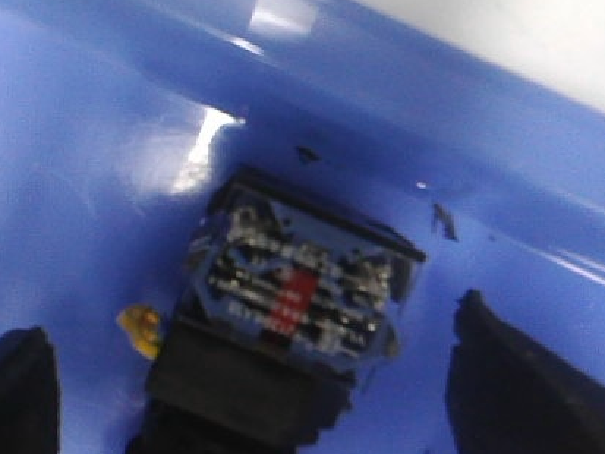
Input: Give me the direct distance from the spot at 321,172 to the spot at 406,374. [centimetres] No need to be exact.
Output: About 5 centimetres
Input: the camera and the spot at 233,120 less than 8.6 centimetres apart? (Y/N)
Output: N
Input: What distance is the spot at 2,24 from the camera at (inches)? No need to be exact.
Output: About 5 inches
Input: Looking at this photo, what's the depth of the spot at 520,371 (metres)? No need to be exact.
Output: About 0.10 metres
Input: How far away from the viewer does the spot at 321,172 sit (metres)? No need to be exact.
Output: About 0.14 metres
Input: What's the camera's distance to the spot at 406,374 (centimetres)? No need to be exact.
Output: About 15 centimetres
